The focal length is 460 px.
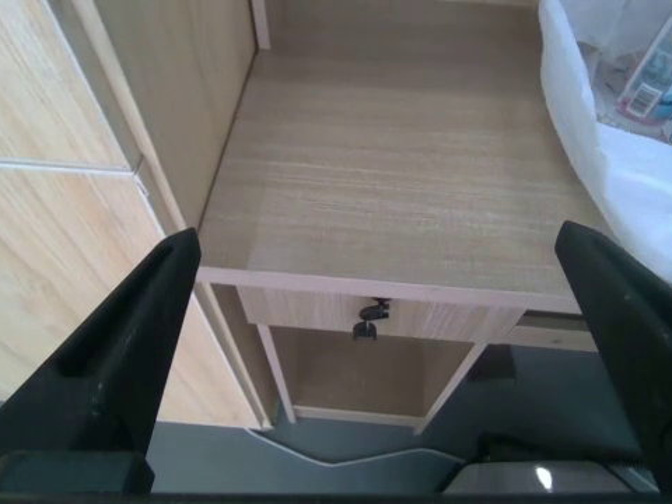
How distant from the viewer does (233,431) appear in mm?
975

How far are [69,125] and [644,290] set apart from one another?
0.304 metres

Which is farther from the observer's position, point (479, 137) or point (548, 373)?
point (548, 373)

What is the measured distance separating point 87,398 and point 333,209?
36.9 centimetres

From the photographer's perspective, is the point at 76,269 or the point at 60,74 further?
the point at 76,269

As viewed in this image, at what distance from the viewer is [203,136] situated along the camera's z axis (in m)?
0.418

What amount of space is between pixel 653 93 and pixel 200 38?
416 mm

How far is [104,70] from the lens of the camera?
10.44 inches

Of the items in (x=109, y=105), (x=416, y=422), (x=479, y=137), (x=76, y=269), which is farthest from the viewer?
(x=416, y=422)

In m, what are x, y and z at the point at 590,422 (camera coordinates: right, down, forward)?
(0.550, 0.370, 1.009)

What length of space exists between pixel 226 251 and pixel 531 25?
1.686ft

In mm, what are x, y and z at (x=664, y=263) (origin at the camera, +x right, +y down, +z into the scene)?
(267, 10, 382)

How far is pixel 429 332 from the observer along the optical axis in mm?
507

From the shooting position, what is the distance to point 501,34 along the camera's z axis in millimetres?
614

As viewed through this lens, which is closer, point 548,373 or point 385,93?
point 385,93

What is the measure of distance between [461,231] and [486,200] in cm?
4.8

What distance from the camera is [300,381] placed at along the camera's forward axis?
921 millimetres

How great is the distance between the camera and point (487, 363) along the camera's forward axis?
108.4 centimetres

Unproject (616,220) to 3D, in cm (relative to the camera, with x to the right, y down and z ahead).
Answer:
(22.5, -2.5, 37.8)

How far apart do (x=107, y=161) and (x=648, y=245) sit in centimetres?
41.1

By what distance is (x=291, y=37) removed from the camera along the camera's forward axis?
59.1cm

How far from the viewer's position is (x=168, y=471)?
929 mm

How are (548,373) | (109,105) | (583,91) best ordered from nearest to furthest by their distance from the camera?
1. (109,105)
2. (583,91)
3. (548,373)
